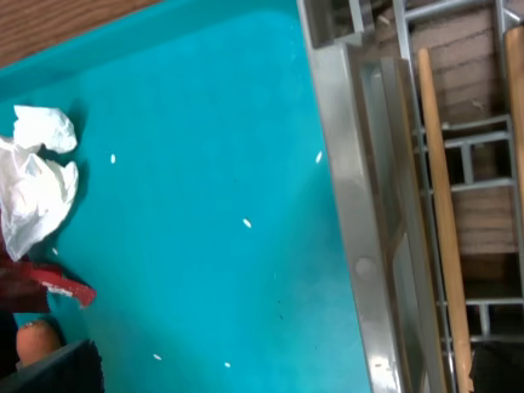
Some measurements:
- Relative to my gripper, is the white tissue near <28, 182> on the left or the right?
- Should be left.
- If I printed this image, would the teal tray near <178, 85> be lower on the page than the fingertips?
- No.
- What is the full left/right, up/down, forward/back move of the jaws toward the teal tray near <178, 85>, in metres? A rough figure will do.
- 0.06 meters left, 0.05 meters up and 0.16 meters forward, gripper frame.
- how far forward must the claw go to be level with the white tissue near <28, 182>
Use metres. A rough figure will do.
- 0.16 meters from the fingertips.
